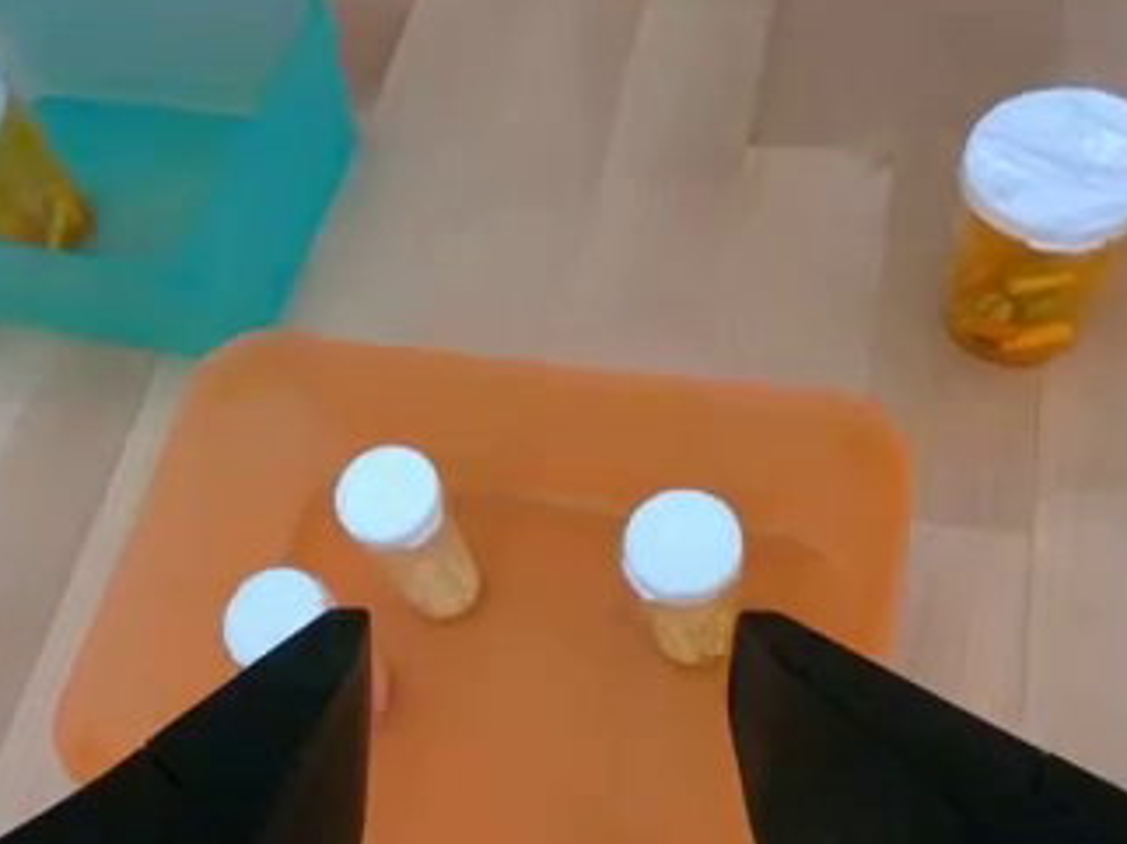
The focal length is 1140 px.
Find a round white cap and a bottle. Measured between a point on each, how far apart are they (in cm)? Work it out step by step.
Round white cap: at (687, 537), depth ≈ 25.9 cm
Bottle: at (1069, 155), depth ≈ 27.8 cm
Offset across the image ≈ 13.6 cm
Depth offset = 27.8 - 25.9 = 1.9 cm
Distance = √(offset across the image² + depth offset²) = √(13.6² + 1.9²) = 13.7 cm
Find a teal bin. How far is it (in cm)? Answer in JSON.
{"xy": [166, 57], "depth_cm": 43.7}
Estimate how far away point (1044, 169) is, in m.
0.279
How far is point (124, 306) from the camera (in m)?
0.375
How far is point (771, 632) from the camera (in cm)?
10.0
